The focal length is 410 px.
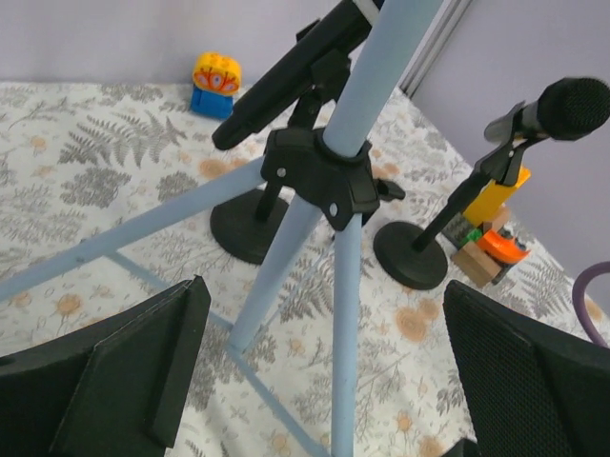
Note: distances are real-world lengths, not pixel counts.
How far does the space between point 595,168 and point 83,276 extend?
0.772 metres

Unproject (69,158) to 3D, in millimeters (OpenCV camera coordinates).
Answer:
(-262, -78, 470)

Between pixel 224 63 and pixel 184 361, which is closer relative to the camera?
pixel 184 361

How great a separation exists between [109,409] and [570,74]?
2.705 ft

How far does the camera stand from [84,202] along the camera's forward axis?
44.2cm

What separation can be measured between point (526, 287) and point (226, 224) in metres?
0.462

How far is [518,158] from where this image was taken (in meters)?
0.393

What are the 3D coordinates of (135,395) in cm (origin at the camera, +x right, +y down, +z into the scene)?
(-4.0, 3.9, 9.8)

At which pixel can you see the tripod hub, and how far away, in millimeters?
(322, 171), 192 millimeters

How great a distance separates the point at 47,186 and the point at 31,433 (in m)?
0.442

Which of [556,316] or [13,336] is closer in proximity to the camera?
[13,336]

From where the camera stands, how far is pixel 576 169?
0.695 m

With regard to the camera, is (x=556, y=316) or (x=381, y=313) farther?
(x=556, y=316)

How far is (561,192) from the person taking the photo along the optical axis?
28.41 inches

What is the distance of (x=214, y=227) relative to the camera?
0.470 meters

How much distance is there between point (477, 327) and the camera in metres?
0.111

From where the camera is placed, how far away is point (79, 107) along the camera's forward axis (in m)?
0.524

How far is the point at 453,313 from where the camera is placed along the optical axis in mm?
133
